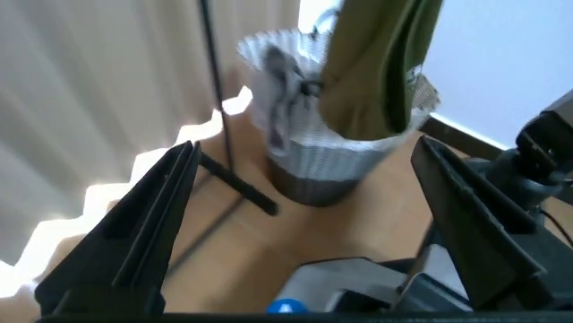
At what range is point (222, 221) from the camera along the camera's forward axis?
0.95m

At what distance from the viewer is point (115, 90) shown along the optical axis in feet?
2.61

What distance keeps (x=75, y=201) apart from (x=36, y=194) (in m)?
0.11

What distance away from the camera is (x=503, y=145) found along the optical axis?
48.54 inches

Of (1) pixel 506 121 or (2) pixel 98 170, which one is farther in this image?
(1) pixel 506 121

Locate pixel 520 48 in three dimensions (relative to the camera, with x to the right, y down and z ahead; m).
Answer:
(0.818, -0.391, 0.987)

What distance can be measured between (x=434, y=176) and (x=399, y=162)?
42.05 inches

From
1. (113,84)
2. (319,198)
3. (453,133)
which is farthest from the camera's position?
(453,133)

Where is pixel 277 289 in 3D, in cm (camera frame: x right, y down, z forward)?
(-1.8, 36.6, 83.4)

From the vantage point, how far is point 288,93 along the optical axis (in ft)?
1.94

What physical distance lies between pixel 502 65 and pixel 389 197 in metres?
0.63

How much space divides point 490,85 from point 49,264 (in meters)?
1.61

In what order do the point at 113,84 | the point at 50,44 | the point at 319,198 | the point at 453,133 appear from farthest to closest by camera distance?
the point at 453,133 → the point at 319,198 → the point at 113,84 → the point at 50,44

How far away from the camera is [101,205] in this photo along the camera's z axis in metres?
0.93

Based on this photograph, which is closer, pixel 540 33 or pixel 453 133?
pixel 540 33

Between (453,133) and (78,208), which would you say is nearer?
(78,208)

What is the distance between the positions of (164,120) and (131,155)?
158mm

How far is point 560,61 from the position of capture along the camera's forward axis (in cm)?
94.4

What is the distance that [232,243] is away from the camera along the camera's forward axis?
35.73 inches

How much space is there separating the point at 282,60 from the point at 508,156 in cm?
41.5

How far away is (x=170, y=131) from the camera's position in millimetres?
1035

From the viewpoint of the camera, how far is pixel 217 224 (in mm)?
941

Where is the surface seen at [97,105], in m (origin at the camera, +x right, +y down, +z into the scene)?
(-0.501, -0.153, 0.773)
